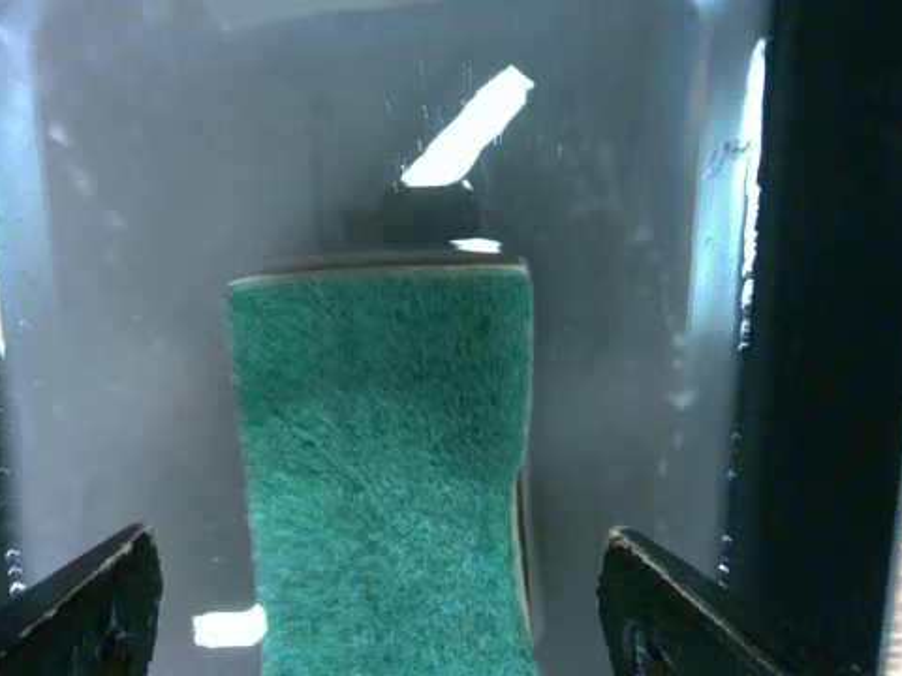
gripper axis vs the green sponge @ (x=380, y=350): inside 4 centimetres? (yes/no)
yes
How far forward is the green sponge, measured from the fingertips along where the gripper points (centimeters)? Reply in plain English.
The green sponge: 2.5 centimetres.
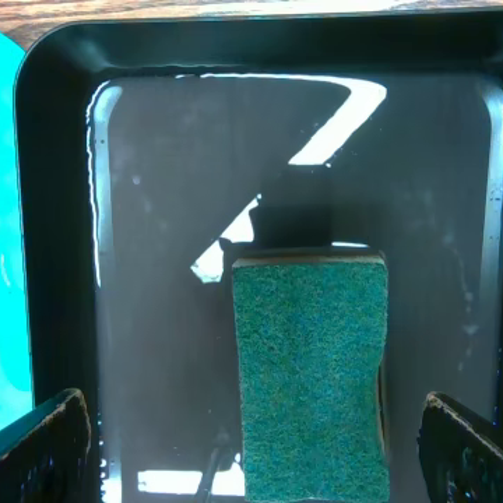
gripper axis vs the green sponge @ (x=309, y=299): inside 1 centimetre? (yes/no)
no
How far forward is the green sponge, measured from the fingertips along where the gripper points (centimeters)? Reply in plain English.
The green sponge: 6.6 centimetres.
